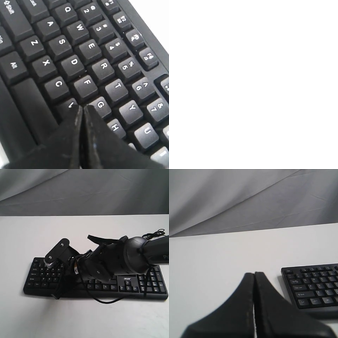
Prompt: Are the gripper and the keyboard @ (73, 62) aligned to within 10 millimetres? Reply YES or NO.
Response: NO.

Prompt: Would moving the gripper 60 millimetres in its pointing direction leave it still before the keyboard @ (73, 62)? Reply YES or NO.
Response: NO.

